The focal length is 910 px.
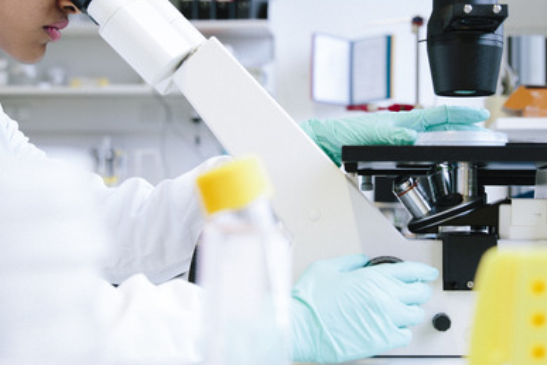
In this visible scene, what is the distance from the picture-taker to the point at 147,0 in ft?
4.02

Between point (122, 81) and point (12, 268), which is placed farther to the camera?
point (122, 81)

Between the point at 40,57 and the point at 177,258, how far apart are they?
0.41m

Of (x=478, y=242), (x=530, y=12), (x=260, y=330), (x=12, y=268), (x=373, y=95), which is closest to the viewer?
(x=12, y=268)

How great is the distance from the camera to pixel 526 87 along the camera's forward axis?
2.12m

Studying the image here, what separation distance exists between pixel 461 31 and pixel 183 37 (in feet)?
1.18

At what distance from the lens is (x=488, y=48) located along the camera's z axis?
1126mm

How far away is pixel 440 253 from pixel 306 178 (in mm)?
189

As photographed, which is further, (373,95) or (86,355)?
(373,95)

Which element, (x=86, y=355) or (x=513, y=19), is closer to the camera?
(x=86, y=355)

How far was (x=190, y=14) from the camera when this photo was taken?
422 centimetres

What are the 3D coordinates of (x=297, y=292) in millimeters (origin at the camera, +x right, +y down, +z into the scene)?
(26, 123, 1045)

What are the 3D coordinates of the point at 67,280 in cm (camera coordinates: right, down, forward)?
(-9, 4, 38)

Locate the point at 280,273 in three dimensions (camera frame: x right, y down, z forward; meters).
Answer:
(0.00, 0.05, 0.47)

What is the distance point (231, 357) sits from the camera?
0.46 metres

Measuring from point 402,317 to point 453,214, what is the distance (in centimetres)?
20

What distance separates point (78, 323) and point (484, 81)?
84cm

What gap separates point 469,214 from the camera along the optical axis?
118 centimetres

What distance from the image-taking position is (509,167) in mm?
1225

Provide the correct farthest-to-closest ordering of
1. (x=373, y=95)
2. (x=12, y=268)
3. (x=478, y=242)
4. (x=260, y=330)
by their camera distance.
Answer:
(x=373, y=95) > (x=478, y=242) > (x=260, y=330) > (x=12, y=268)

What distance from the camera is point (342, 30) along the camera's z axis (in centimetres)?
448

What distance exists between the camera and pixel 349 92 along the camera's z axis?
14.1ft

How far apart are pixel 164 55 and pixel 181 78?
5cm
